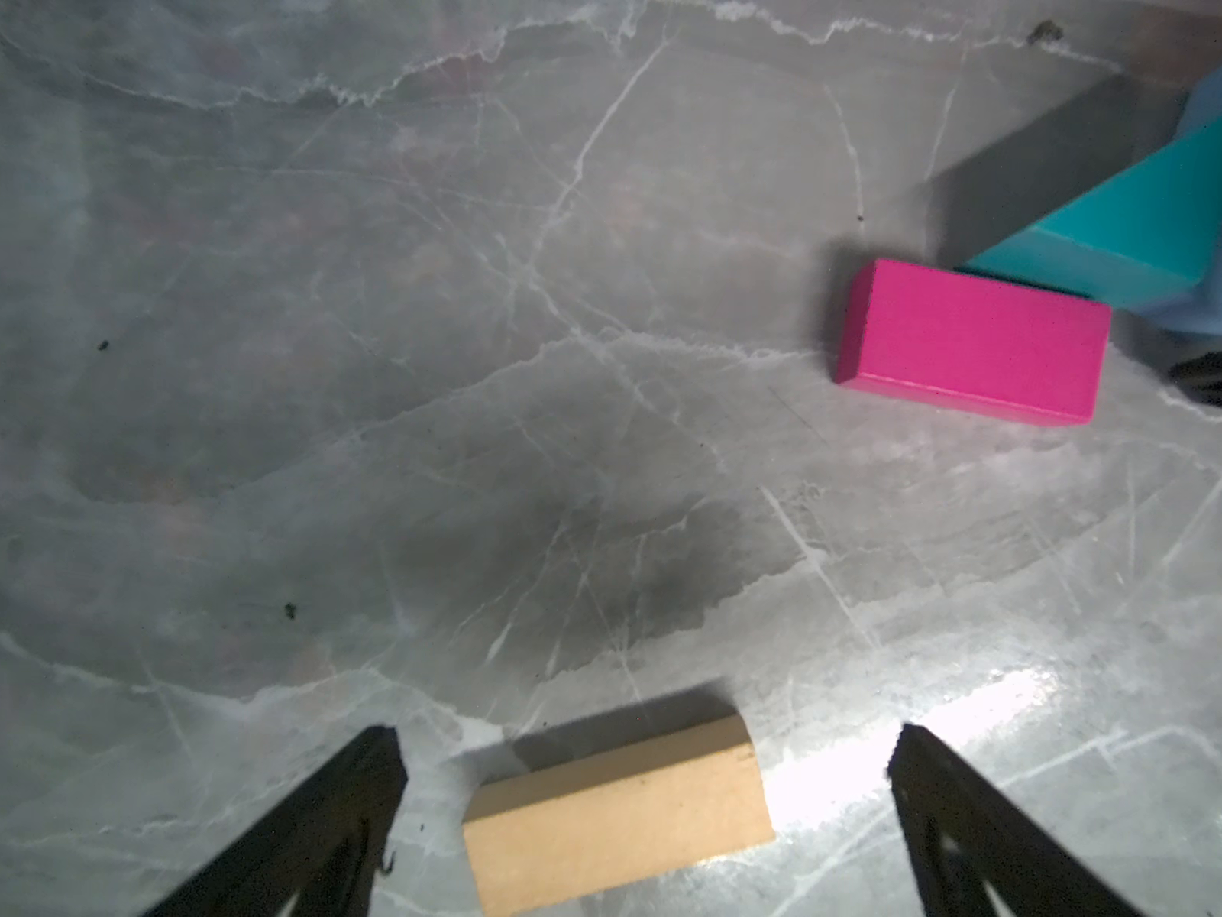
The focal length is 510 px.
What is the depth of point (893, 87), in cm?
14.2
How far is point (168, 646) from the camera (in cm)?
14.0
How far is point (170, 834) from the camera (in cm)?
14.0
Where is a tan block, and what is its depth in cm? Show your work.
Position in the image: (616, 818)
Opposite edges: (468, 859), (761, 777)
Size in the image = √((761 - 468)² + (859 - 777)²) = 304 px
Actual size ≈ 7.6 cm
Distance from the camera = focal length × actual size / size in the image = 510 × 7.6 / 304 = 12.8 cm
